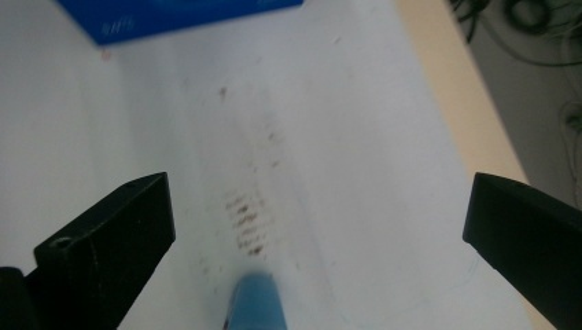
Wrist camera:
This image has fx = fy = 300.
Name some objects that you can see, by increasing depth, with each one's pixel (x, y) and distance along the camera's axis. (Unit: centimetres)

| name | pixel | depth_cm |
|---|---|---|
| light blue plastic object | [255, 304] | 22.6 |
| black cable | [485, 22] | 125.6 |

